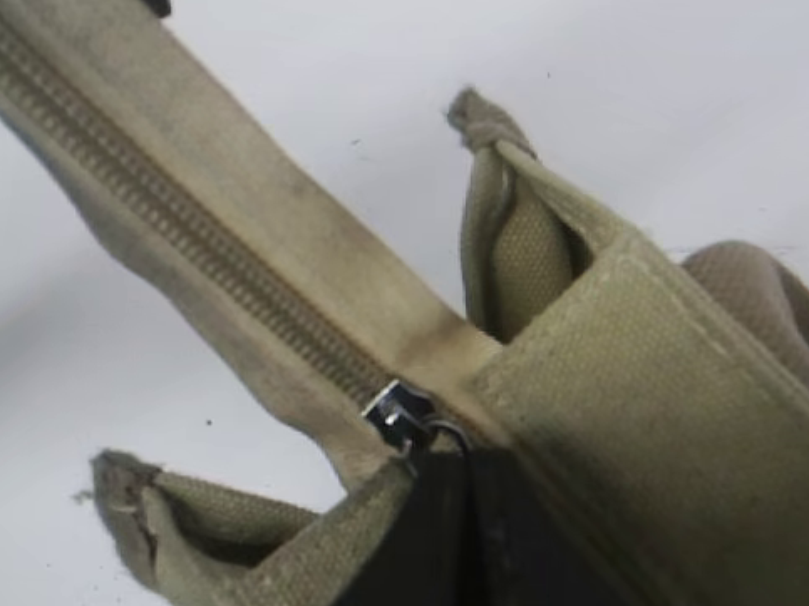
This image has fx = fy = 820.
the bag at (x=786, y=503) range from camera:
5 inches
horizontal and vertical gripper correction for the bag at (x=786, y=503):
2 inches to the right; 0 inches up
